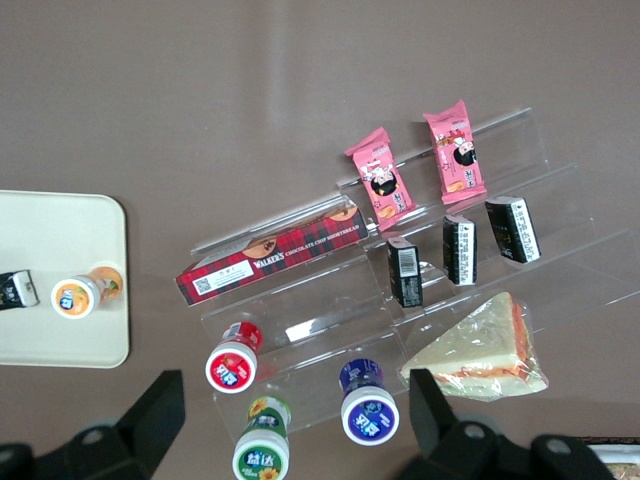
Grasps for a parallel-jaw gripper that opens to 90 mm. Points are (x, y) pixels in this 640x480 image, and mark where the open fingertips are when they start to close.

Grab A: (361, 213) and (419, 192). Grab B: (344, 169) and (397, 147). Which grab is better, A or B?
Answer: B

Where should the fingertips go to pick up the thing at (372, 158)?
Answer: [[349, 175], [395, 157]]

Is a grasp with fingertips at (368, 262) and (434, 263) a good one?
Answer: Yes

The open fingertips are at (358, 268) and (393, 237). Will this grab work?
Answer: No

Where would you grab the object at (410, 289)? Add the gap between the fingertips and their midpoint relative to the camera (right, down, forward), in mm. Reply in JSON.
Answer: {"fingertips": [[380, 273], [423, 266]], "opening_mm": 53, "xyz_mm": [94, 36, 470]}

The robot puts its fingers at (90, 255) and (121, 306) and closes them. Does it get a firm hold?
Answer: No

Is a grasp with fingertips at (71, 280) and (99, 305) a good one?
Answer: No

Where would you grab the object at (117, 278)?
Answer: [[72, 268], [100, 315]]

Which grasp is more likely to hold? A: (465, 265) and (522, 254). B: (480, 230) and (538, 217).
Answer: B

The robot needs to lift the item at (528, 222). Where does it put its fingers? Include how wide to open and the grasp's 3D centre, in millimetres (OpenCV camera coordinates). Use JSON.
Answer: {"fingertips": [[487, 240], [533, 219]], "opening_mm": 60, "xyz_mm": [225, -13, 463]}

